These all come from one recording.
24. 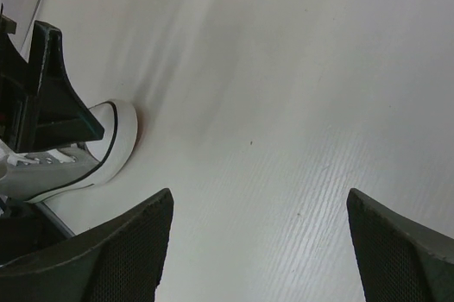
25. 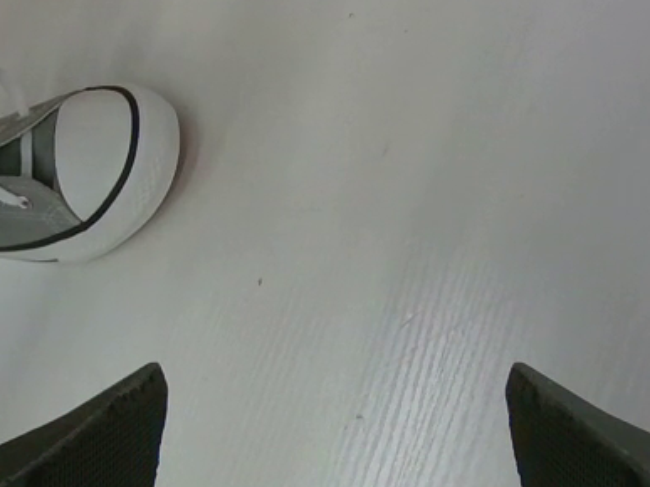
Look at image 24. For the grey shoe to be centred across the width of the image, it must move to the right.
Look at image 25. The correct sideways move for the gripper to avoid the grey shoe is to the right.
